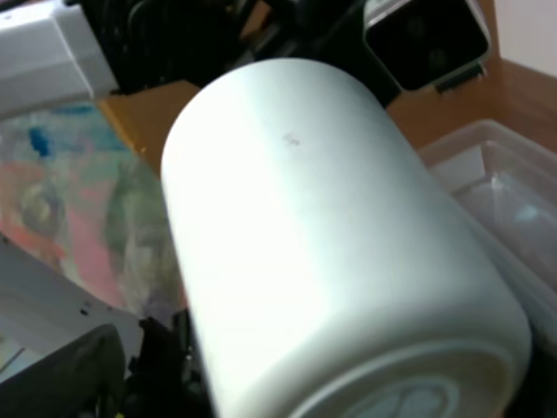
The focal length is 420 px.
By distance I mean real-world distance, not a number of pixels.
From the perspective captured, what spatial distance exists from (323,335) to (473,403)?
1.42 inches

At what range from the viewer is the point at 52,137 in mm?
943

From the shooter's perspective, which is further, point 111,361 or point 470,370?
point 111,361

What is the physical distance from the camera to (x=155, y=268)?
102.4cm

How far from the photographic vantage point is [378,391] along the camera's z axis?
0.063m

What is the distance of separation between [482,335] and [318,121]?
0.053 m

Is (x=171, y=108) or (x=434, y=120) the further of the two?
(x=171, y=108)

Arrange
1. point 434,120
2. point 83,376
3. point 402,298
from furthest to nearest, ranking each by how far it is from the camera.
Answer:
1. point 434,120
2. point 83,376
3. point 402,298

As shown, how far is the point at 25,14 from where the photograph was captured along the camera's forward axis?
239 millimetres

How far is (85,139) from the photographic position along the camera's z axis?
3.183 feet

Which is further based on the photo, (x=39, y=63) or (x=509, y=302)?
(x=39, y=63)

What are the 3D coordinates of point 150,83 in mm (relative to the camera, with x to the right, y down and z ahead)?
(-74, -73, 247)

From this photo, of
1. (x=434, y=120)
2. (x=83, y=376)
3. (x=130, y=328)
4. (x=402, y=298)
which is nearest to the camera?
(x=402, y=298)

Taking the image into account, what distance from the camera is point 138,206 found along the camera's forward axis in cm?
105.7

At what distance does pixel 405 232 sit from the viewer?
0.070 meters

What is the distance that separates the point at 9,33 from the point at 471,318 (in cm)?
27.0

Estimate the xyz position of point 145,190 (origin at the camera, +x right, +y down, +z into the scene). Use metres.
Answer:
(-0.324, -0.045, 1.048)

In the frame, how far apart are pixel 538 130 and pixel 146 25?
2.179ft

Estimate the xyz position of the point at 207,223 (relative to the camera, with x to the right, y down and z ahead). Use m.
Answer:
(-0.014, 0.003, 0.083)

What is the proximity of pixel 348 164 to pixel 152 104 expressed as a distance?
91.3cm

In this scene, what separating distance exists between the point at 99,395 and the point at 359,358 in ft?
0.189

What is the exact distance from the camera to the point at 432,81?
0.190 m

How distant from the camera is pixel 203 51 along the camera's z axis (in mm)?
239
